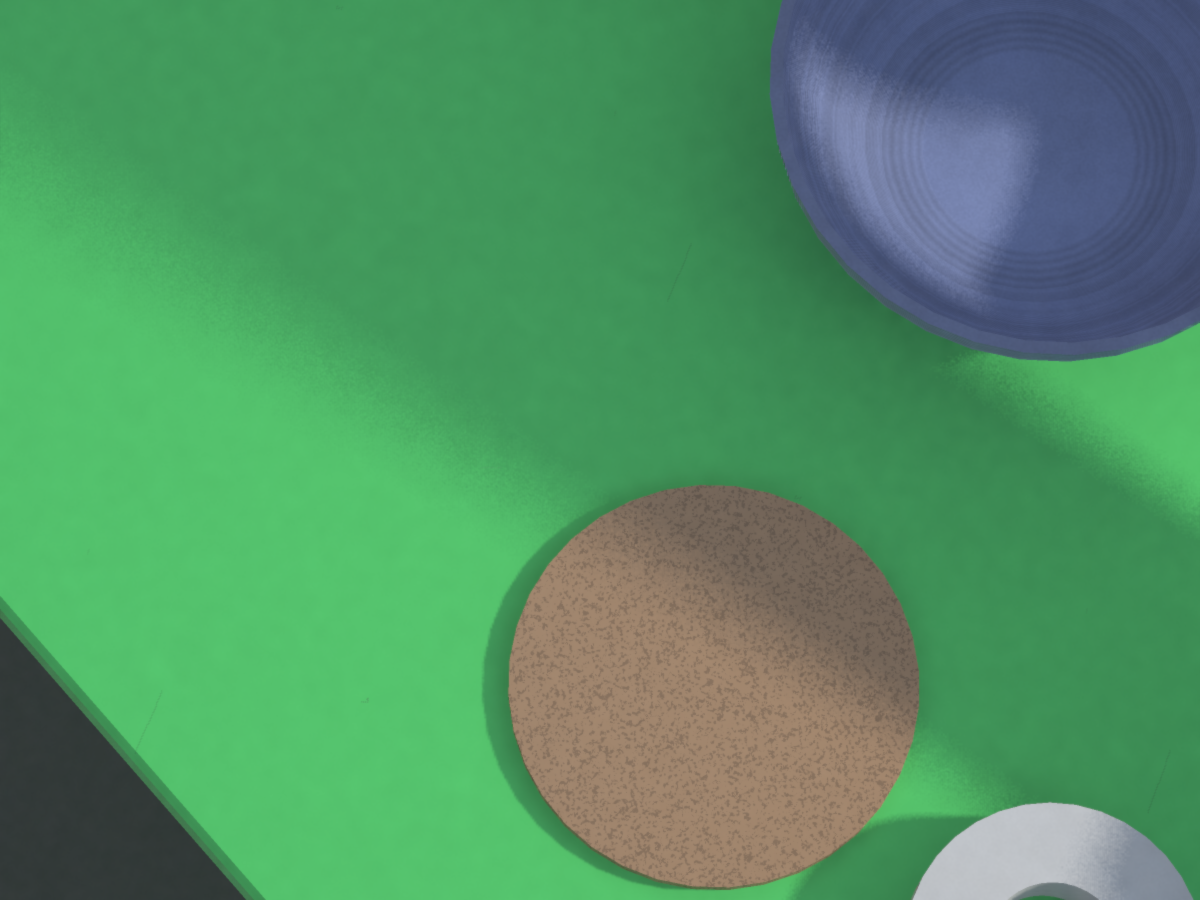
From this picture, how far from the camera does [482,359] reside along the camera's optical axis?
36.97 inches

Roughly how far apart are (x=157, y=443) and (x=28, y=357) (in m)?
0.039

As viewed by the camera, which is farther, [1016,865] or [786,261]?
[786,261]

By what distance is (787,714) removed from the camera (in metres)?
0.912

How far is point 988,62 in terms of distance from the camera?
959 mm

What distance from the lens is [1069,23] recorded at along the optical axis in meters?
0.961

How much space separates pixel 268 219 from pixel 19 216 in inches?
2.43

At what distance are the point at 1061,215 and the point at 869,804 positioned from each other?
0.157 m

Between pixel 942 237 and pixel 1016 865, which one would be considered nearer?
pixel 1016 865

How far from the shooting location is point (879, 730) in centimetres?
91.1

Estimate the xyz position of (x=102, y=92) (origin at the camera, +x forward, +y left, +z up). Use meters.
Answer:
(0.956, 0.125, 0.090)

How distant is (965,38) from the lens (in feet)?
3.148

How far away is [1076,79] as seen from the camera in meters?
0.958

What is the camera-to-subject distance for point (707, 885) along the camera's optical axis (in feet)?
2.954

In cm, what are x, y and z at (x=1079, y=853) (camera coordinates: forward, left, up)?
(88.9, -11.2, -9.4)

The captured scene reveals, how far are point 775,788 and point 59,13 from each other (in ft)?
0.873

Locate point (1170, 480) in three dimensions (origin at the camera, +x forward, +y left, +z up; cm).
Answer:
(93.4, -14.0, -0.7)

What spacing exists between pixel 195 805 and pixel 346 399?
0.106 meters

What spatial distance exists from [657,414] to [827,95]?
0.089 metres

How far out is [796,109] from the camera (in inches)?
36.45

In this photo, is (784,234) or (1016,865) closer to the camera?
(1016,865)
